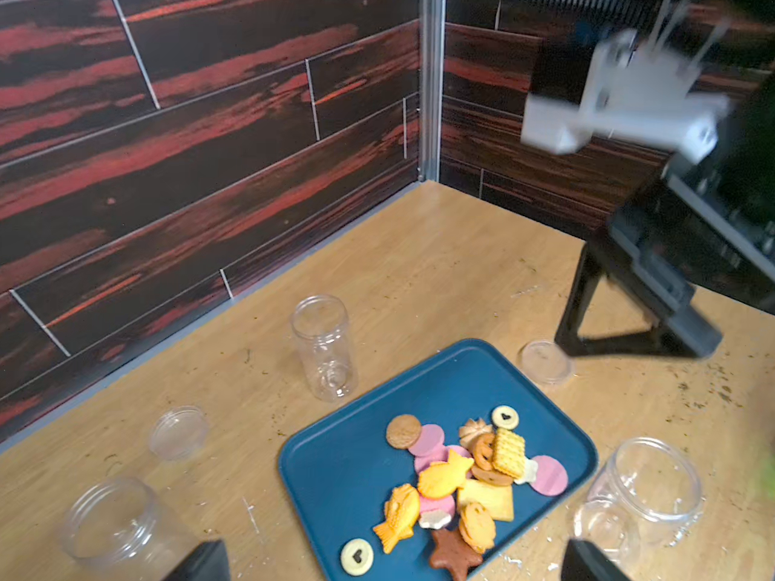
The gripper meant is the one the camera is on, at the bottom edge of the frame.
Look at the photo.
Prompt: How far is the blue tray near x=342, y=469 from my fingertips? A rough figure will do.
Response: 37 cm.

